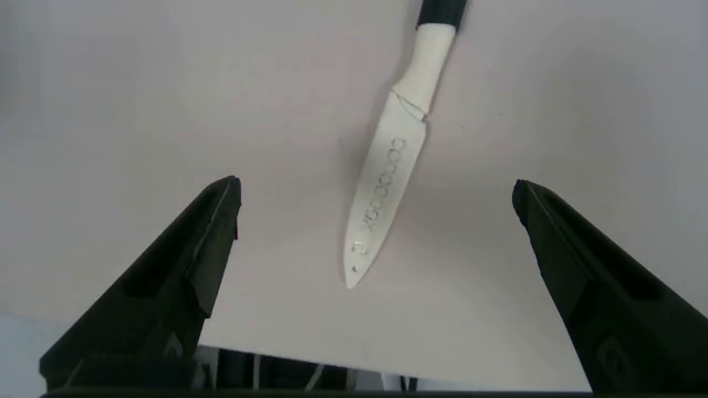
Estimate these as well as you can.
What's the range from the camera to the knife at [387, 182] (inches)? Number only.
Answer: 8
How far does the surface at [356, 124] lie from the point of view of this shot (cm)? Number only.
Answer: 22
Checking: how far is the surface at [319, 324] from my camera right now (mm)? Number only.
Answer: 223
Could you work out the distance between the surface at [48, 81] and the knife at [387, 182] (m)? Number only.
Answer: 0.23
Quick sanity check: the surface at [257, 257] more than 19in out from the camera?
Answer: No.
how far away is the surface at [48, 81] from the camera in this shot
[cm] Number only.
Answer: 24
